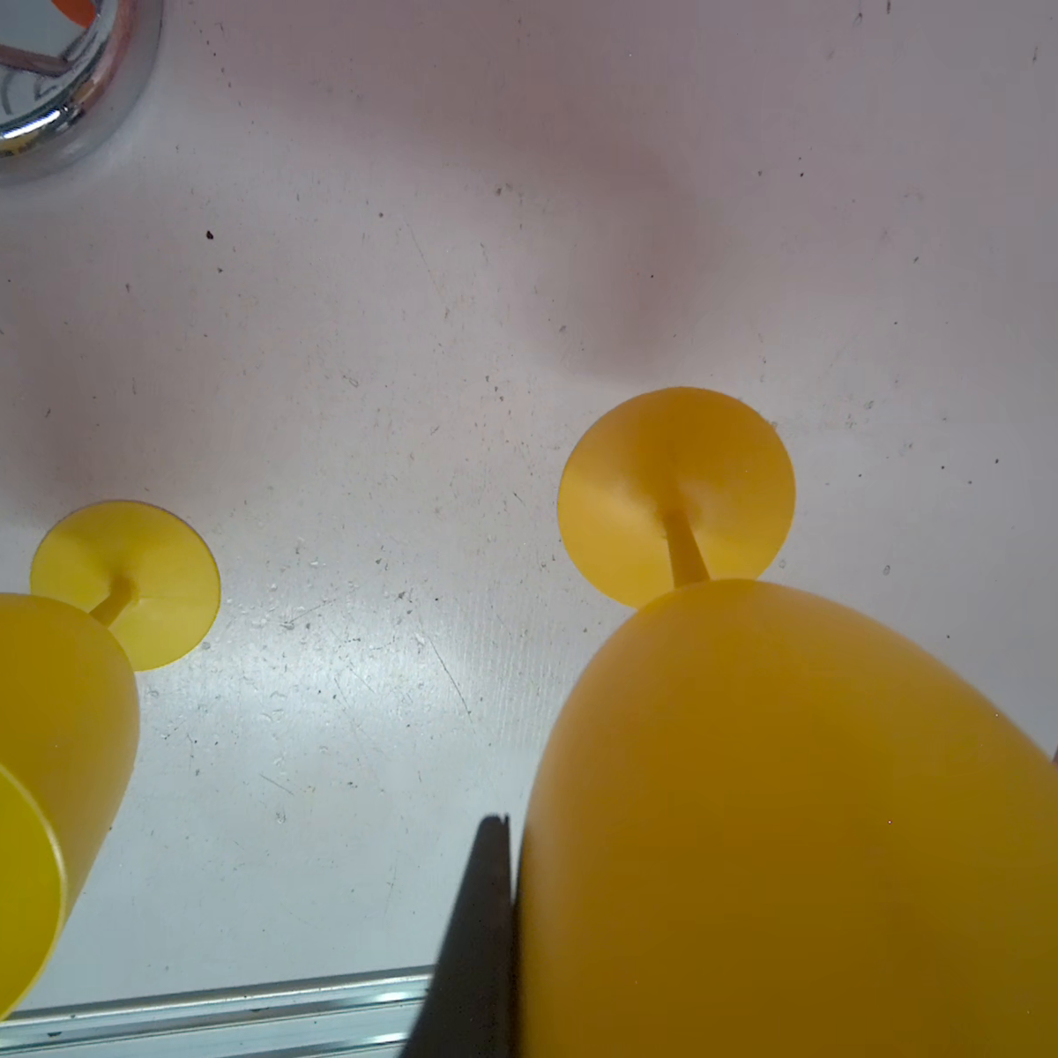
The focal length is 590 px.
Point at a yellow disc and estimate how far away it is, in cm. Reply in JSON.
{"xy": [683, 453], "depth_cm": 18.0}
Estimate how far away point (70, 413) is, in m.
0.247
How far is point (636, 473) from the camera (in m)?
0.184
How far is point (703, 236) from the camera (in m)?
0.293
